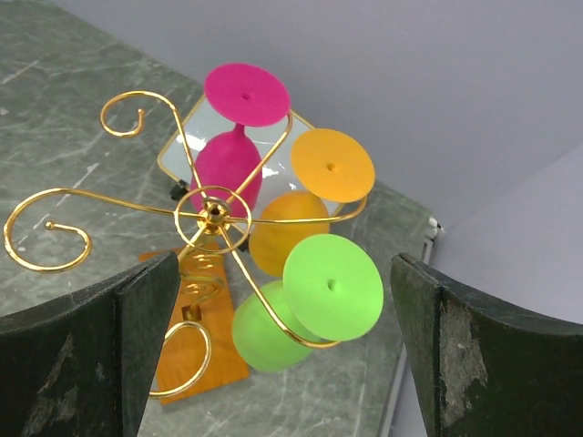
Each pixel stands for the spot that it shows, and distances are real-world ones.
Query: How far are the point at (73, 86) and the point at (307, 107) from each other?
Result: roughly 44 cm
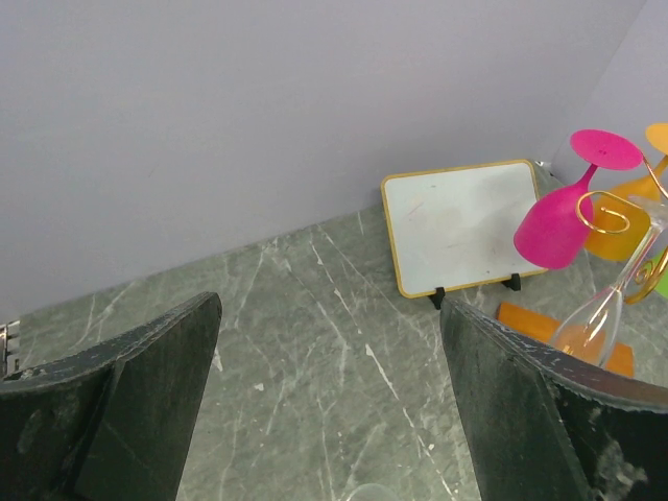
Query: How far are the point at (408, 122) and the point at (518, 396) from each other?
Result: roughly 69 cm
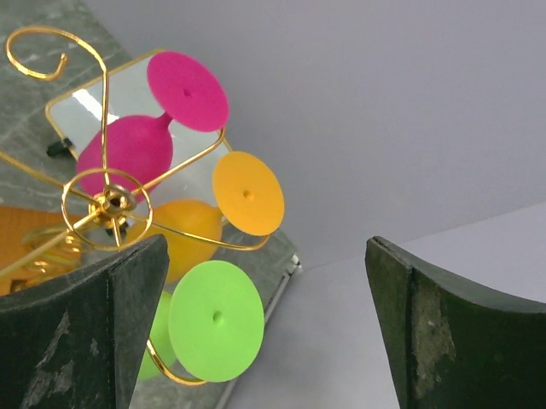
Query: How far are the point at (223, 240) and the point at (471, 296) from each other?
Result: roughly 61 cm
